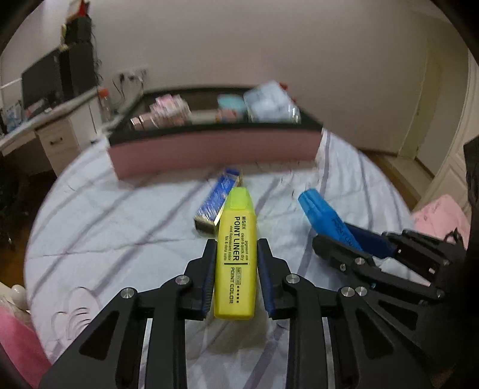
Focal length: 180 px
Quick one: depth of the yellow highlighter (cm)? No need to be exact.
approximately 11 cm

